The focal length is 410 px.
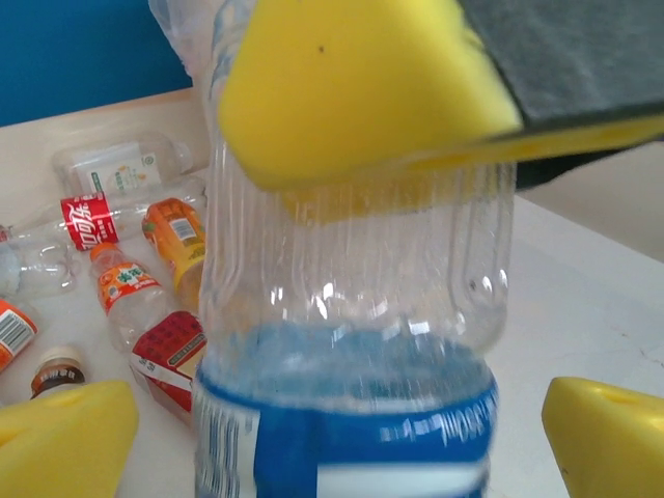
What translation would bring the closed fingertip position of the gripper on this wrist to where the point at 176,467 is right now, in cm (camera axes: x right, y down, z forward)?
(-12.1, 13.3, 21.6)

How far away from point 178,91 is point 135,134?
0.280 feet

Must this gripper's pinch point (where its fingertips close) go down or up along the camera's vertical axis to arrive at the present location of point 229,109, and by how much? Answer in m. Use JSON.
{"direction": "up", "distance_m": 0.055}

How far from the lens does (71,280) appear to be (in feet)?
1.404

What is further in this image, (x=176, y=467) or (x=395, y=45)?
(x=176, y=467)

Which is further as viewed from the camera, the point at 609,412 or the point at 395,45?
the point at 609,412

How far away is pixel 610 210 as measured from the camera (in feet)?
2.094

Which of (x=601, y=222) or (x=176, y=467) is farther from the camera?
(x=601, y=222)

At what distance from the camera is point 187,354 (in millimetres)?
314

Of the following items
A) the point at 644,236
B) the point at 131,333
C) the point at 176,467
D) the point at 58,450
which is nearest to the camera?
the point at 58,450

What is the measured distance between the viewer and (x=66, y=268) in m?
0.420

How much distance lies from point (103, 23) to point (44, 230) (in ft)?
0.816

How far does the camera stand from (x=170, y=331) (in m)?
0.329

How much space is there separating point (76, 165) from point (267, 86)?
0.532 meters

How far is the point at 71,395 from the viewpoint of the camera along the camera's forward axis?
0.272 ft

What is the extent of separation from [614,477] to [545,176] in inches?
3.20

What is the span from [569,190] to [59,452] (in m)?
0.758

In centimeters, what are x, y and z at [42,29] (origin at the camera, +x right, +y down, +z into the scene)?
(-31.0, -23.3, 43.1)

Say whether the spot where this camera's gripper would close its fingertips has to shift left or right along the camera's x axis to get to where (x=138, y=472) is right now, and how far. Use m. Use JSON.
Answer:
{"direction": "left", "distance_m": 0.148}

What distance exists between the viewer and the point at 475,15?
1.53 inches

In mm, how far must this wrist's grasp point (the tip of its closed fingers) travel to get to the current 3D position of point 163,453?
288

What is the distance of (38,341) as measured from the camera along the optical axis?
386mm

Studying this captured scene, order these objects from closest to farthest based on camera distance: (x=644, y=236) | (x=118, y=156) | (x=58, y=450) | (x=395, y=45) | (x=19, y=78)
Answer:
(x=395, y=45)
(x=58, y=450)
(x=19, y=78)
(x=118, y=156)
(x=644, y=236)

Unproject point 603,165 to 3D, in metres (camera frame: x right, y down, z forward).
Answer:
(0.417, -0.128, 0.622)

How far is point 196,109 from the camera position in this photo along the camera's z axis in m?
0.603

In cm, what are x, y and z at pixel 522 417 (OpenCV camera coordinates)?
(16.9, 15.1, 36.0)

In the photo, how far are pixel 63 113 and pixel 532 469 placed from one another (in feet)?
2.008
